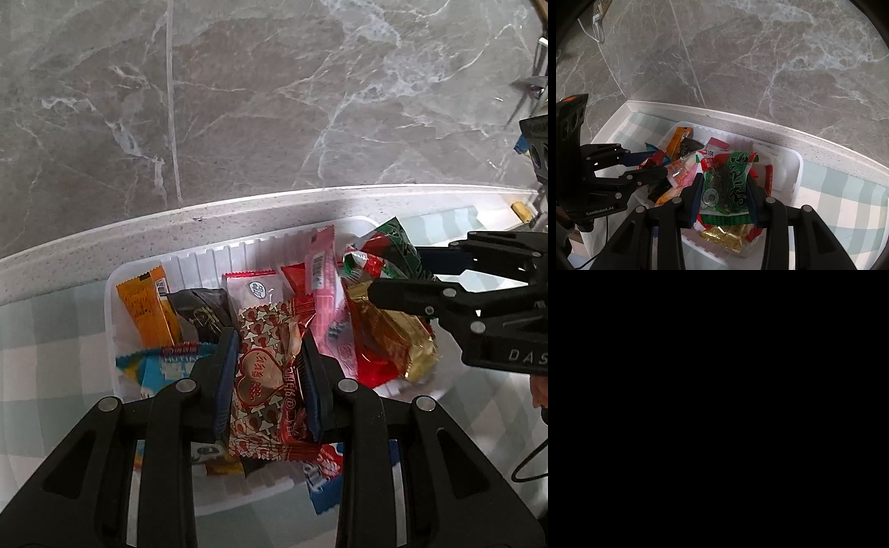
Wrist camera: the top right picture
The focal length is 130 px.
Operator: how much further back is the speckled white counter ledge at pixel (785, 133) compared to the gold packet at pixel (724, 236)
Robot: 6.7 cm
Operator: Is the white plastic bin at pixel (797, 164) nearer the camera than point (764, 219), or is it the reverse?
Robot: Point (764, 219)
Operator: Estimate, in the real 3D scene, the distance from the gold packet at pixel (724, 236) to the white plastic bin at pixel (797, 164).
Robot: 14.7 cm
